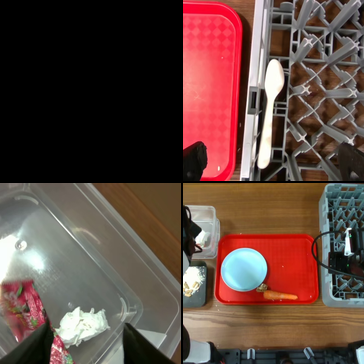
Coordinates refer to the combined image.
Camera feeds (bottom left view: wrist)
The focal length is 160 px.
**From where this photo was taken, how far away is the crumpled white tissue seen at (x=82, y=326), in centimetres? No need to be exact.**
Roughly 21cm.

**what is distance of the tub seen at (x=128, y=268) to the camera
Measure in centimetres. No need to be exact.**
Somewhere near 24cm.

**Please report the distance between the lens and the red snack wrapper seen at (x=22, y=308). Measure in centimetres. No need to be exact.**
Estimated at 20cm.

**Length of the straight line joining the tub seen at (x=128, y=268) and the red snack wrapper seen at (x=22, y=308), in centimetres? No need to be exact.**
About 16cm.

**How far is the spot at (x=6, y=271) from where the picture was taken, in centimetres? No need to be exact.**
Its depth is about 24cm.

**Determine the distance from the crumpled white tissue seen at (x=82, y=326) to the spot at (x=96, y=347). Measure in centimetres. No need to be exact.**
Close to 6cm.

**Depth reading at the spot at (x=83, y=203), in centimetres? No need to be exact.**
23cm or so.

